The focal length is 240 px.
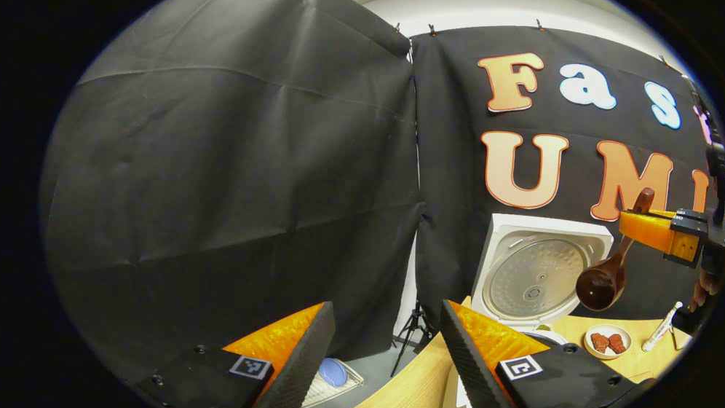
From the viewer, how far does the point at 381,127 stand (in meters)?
0.807

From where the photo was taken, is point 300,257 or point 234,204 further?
point 300,257

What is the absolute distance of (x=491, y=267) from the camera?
0.329 meters

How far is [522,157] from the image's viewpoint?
0.714 m

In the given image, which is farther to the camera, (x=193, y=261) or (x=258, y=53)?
(x=258, y=53)

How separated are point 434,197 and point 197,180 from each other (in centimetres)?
93.0

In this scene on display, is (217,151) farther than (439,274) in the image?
No

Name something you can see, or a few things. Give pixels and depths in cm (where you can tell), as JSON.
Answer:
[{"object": "small round white plate", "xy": [608, 339]}, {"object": "wooden spoon", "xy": [608, 271]}, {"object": "rice cooker", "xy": [538, 278], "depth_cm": 30.3}]

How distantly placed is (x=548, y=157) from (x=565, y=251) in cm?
57.1

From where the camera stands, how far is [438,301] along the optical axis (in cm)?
105.8

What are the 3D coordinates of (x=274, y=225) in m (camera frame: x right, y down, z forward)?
(-0.197, 0.052, 0.489)

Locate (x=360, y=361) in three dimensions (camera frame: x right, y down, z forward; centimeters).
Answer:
(-4.4, 115.0, 118.2)

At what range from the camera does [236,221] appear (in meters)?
0.413

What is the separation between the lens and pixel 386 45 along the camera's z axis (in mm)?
854

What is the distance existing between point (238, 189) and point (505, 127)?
929 millimetres

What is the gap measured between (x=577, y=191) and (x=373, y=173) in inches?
29.61

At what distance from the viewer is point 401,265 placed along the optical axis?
1061mm

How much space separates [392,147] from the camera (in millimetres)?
907
